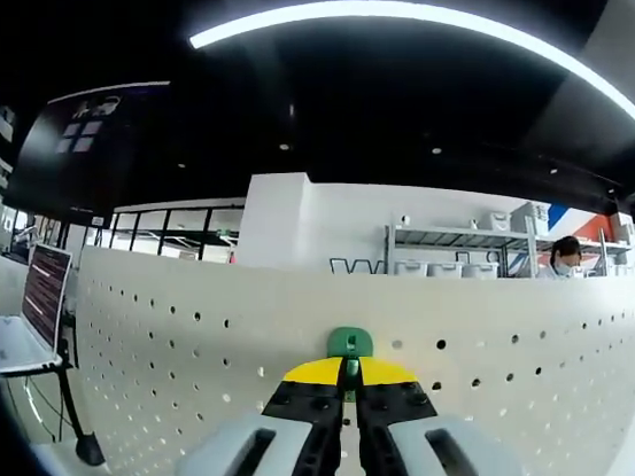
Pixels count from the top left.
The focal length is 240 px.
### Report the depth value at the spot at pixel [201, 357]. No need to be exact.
13 centimetres from the camera.

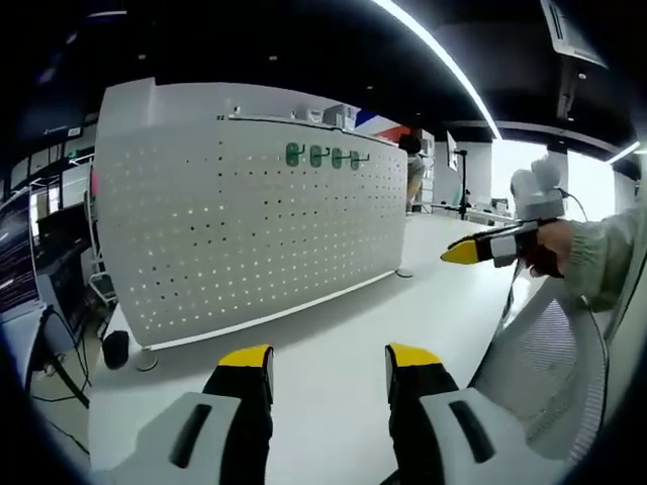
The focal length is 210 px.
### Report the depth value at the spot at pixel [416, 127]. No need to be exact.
436 centimetres from the camera.

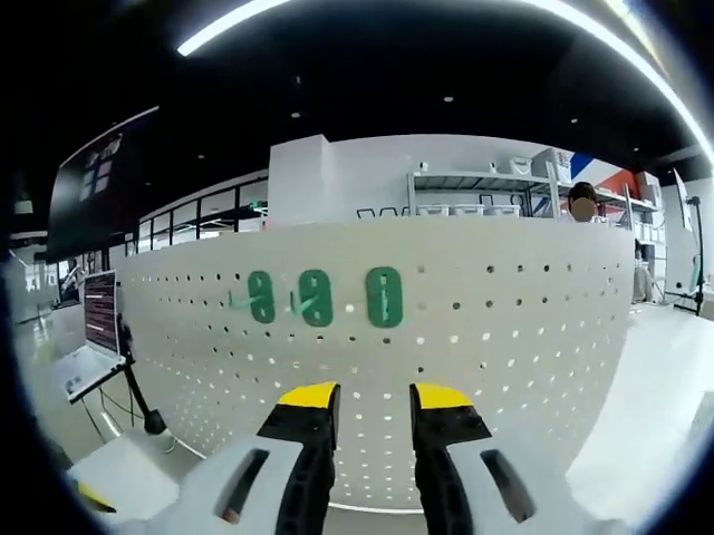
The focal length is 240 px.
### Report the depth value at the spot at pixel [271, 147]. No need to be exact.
254 centimetres from the camera.

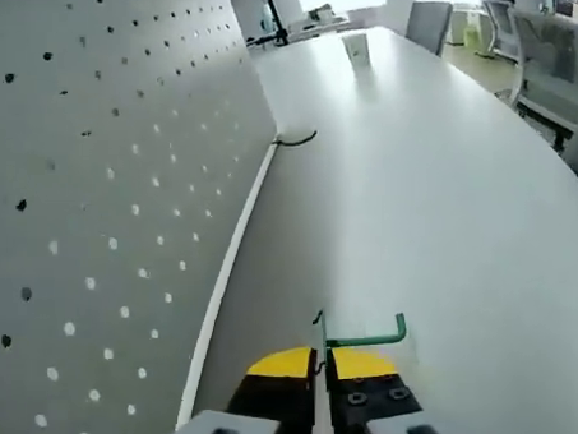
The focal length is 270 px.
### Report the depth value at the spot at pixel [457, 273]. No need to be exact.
15 centimetres from the camera.

